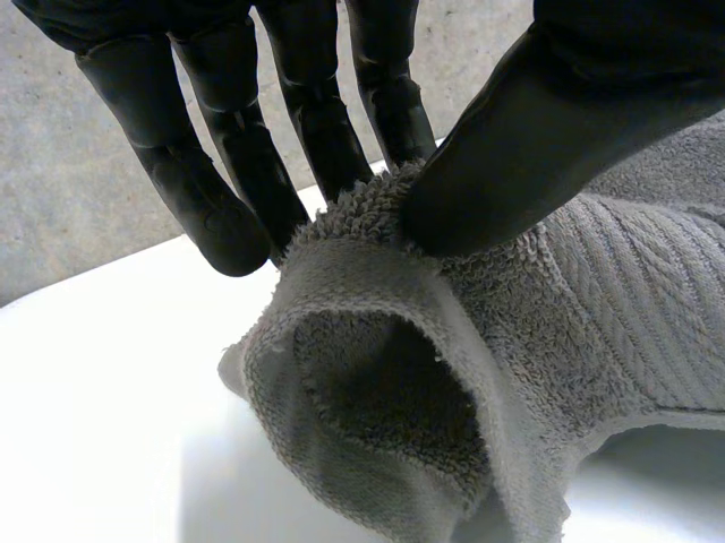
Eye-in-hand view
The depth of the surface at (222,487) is 0.19 meters.
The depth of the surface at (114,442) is 0.24 meters.
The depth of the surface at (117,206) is 0.56 meters.
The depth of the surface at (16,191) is 0.52 meters.
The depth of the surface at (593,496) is 0.14 meters.
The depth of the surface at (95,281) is 0.51 meters.
